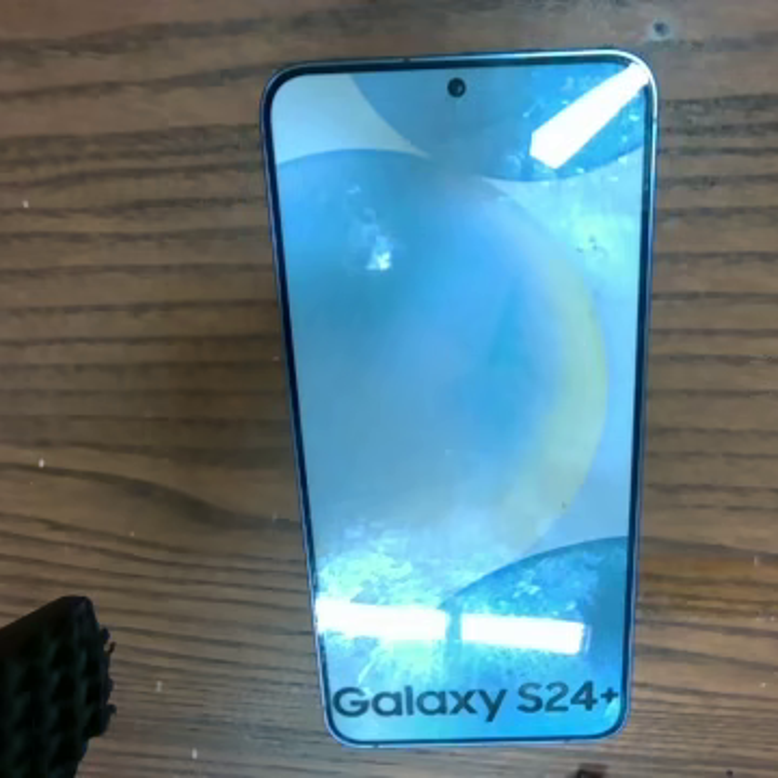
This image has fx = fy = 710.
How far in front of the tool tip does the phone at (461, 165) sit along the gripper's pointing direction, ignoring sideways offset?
70 millimeters
